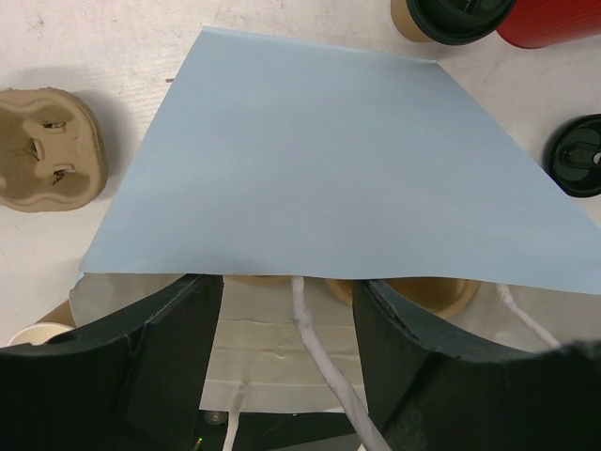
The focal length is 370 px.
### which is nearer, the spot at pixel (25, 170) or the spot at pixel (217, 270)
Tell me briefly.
The spot at pixel (217, 270), by the look of it.

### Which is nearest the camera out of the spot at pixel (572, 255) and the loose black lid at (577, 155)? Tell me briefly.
Should be the spot at pixel (572, 255).

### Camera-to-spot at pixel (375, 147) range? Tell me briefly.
Around 19.3 cm.

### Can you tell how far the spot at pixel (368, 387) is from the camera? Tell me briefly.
I'd say 11.1 cm.

